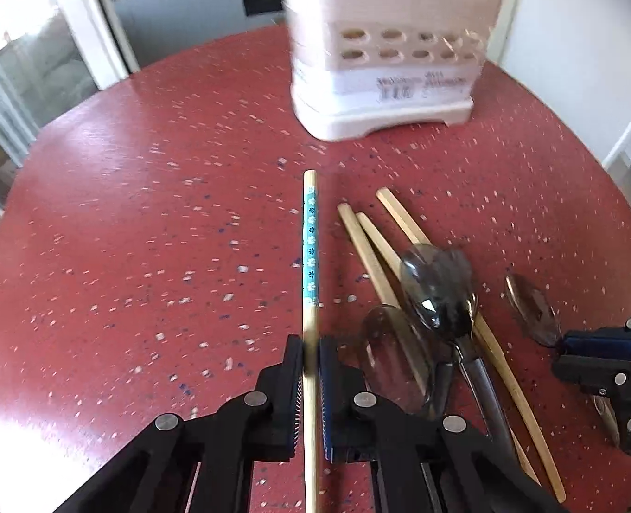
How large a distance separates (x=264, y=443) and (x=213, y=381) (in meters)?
0.075

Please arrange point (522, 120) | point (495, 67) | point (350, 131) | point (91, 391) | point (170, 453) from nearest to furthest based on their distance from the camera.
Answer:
point (170, 453), point (91, 391), point (350, 131), point (522, 120), point (495, 67)

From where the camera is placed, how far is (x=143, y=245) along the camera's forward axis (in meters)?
0.167

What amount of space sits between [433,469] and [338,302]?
0.317 feet

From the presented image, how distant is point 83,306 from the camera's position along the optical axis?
149 millimetres

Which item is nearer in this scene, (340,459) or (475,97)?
(340,459)

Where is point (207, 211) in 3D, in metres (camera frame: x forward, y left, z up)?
(0.176, 0.070, 0.030)

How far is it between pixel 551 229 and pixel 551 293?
0.179 feet

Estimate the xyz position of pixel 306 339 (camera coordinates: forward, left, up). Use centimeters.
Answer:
(12.4, 0.4, -3.7)

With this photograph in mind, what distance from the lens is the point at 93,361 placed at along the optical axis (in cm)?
13.1

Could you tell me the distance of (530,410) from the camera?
104 millimetres

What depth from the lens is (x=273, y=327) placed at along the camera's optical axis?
0.458 ft

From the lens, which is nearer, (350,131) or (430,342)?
(430,342)

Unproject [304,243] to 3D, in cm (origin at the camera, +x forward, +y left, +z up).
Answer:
(14.7, 0.6, 0.7)

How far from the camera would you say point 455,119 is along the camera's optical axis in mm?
204

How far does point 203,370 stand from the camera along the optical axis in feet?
0.426

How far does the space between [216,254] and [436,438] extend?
144 millimetres

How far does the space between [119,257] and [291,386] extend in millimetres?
156

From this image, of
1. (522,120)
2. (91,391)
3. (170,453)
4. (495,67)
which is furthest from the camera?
(495,67)

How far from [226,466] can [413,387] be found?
0.304ft

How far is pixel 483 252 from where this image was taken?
15.4 centimetres

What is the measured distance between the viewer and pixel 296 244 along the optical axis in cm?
16.1

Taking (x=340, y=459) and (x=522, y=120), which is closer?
(x=340, y=459)
